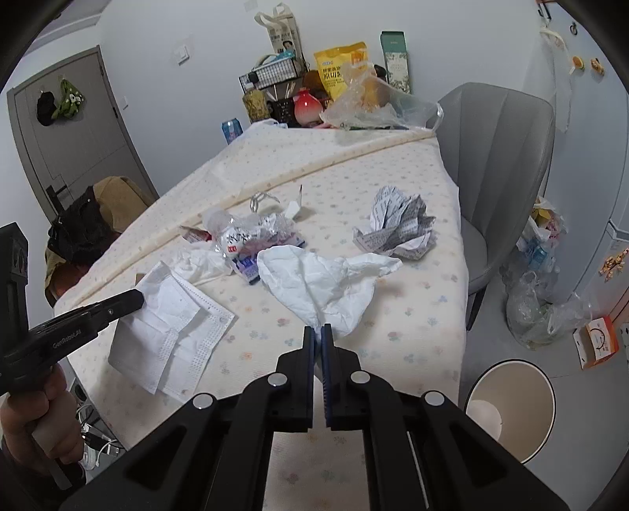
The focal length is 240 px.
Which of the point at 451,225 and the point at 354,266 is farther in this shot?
the point at 451,225

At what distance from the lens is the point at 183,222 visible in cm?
35.2

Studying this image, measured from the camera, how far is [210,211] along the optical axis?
25.5 cm

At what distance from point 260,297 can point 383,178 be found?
25.5 centimetres

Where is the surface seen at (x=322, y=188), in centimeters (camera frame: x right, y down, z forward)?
(1.2, -12.3, 35.2)

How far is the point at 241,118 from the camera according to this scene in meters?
1.046

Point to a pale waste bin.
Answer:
(511,409)

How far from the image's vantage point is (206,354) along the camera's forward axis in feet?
0.610

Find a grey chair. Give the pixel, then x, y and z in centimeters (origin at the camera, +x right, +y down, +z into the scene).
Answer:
[499, 165], at (50.9, -28.6, 47.2)

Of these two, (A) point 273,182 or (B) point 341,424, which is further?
(A) point 273,182

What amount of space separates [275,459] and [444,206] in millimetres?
307

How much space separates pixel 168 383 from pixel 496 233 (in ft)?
2.402

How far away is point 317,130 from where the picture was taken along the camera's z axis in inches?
21.45

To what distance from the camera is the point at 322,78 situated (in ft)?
2.137

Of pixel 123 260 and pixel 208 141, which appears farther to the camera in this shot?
pixel 208 141

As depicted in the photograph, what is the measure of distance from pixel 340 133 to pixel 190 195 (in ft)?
1.299

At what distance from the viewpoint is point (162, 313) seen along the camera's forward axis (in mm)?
190

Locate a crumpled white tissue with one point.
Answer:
[322,279]

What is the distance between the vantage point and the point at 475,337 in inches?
32.01

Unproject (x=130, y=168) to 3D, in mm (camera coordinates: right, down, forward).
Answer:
(-1448, -799, 1359)
